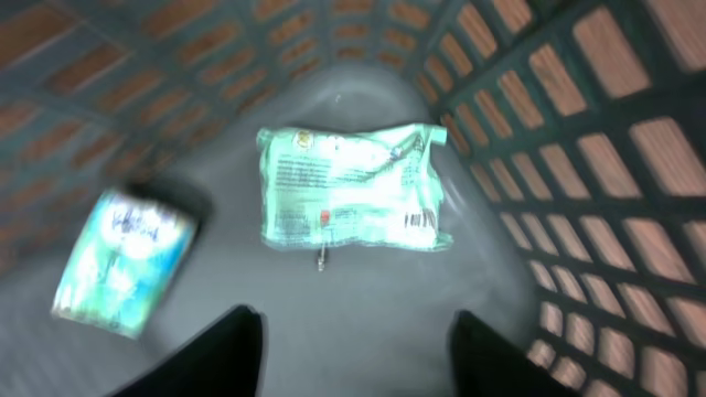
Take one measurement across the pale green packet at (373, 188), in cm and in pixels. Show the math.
Real size ~ 11.0 cm
Edge pixels: (261, 193), (441, 186)
Size in pixels = sqrt((441 - 261)**2 + (193 - 186)**2) = 180 px
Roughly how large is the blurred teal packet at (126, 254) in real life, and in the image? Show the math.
Real size ~ 7.9 cm
Edge pixels: (92, 324), (153, 202)
Size in pixels = sqrt((153 - 92)**2 + (324 - 202)**2) = 136 px
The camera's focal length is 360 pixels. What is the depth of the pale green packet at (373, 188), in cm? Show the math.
Depth = focal length * real size / size in pixels = 360 * 11.0 / 180 = 22.0 cm
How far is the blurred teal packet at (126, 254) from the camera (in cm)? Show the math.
Depth = focal length * real size / size in pixels = 360 * 7.9 / 136 = 20.9 cm
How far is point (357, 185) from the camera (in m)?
0.216
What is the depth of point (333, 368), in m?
0.242
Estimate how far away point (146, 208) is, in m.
0.205
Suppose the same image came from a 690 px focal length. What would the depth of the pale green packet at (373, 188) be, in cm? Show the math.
Depth = focal length * real size / size in pixels = 690 * 11.0 / 180 = 42.2 cm
